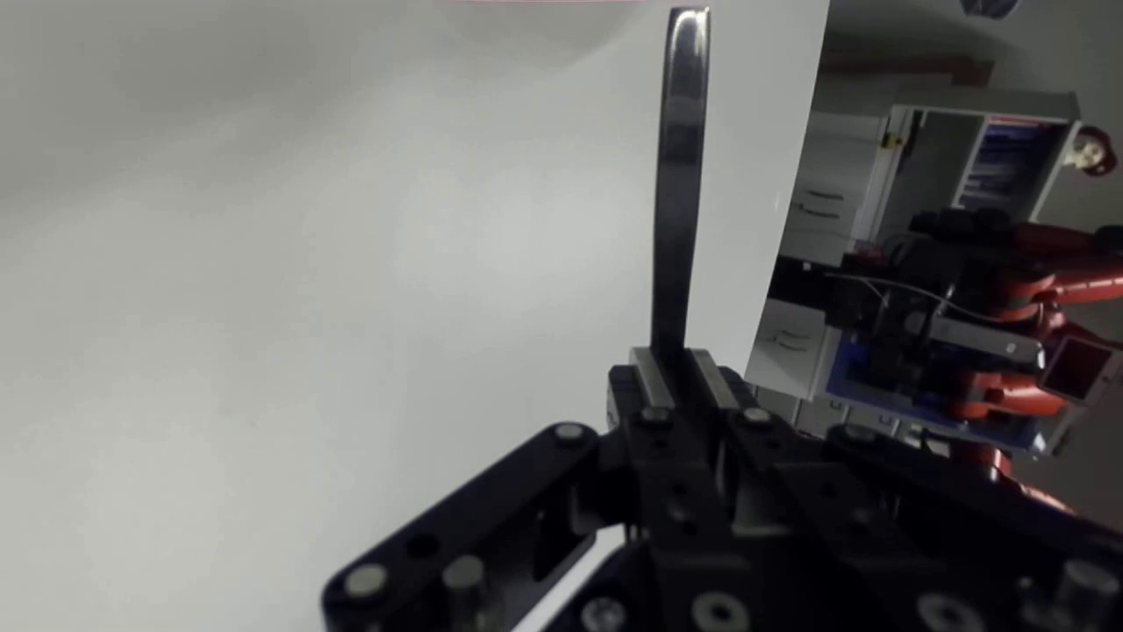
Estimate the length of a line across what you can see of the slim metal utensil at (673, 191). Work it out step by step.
Physical span ≈ 1.1 cm
Edges: (655, 190), (699, 193)
Span in the image = √((699 − 655)² + (193 − 190)²) = 44 px
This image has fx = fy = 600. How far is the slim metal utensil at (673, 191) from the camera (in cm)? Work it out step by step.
Distance from the camera = focal length × physical span ÷ span in the image = 600 × 1.1 ÷ 44 = 15.0 cm
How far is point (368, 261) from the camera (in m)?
0.17
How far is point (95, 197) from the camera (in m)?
0.11
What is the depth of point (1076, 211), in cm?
281.3
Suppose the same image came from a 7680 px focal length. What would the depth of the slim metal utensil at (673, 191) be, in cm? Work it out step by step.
Distance from the camera = focal length × physical span ÷ span in the image = 7680 × 1.1 ÷ 44 = 192.0 cm
